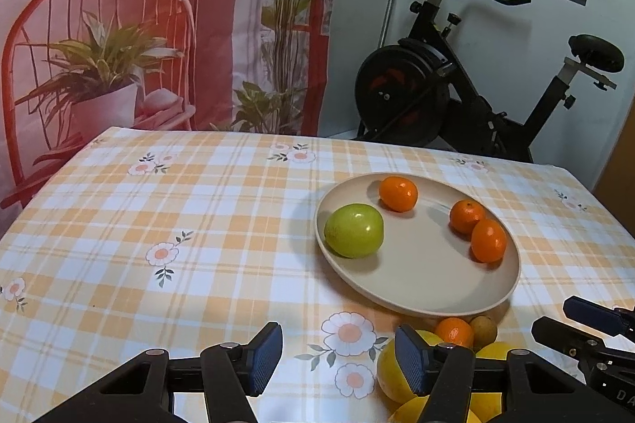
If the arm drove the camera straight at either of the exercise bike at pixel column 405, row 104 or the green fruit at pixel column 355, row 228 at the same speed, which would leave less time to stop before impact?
The green fruit.
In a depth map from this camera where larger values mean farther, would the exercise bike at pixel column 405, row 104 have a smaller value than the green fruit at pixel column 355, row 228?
No.
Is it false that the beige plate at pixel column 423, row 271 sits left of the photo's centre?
Yes.
